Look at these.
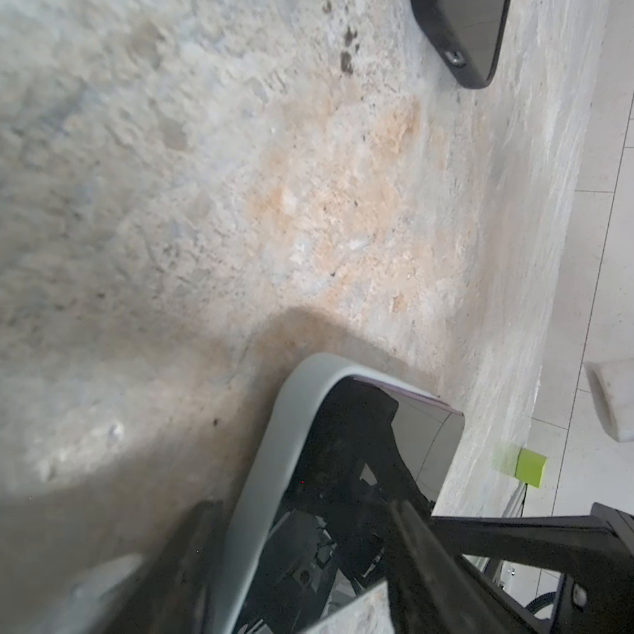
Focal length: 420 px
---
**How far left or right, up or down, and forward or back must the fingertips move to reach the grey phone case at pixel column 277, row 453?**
Left: 0.006m, up: 0.009m and forward: 0.011m.

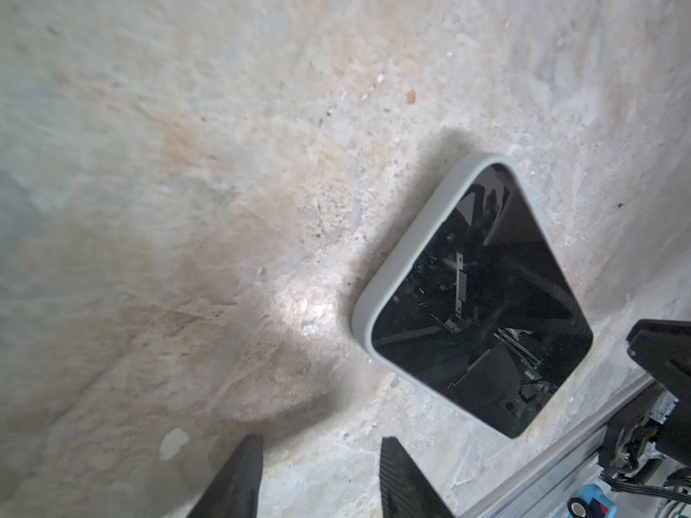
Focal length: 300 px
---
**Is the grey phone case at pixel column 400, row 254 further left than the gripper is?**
No.

